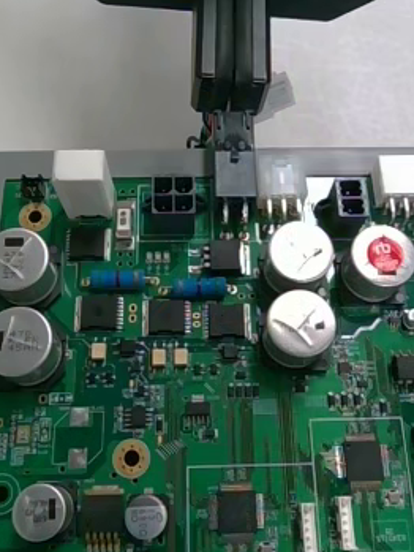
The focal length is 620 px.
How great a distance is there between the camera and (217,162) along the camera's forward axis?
0.181 metres

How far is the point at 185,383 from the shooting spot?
16.9 centimetres

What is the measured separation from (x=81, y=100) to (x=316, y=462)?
292 millimetres

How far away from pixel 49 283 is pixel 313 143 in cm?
24.4

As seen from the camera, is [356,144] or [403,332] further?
[356,144]

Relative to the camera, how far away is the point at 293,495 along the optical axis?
160 mm

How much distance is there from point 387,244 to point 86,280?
85mm

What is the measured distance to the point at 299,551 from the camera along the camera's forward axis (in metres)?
0.156

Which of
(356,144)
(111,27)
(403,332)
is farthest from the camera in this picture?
(111,27)

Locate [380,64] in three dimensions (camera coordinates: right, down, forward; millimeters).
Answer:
(113, -139, 398)

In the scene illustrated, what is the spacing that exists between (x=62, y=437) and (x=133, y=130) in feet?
0.820

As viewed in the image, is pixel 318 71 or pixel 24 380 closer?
pixel 24 380

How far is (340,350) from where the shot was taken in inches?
6.83

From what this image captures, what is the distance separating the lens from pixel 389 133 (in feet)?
1.242

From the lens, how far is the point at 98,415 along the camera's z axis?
16.6 centimetres

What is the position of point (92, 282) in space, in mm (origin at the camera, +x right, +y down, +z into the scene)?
(-32, 2, 177)

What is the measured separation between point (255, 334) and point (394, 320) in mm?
40

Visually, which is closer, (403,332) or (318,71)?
(403,332)

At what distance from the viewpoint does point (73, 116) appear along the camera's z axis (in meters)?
0.380

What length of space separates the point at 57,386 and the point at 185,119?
24.8 cm

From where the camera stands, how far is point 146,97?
385 mm

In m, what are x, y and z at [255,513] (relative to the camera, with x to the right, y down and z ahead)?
(0.012, 0.059, 0.157)

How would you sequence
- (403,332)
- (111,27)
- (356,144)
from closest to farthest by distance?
(403,332) → (356,144) → (111,27)
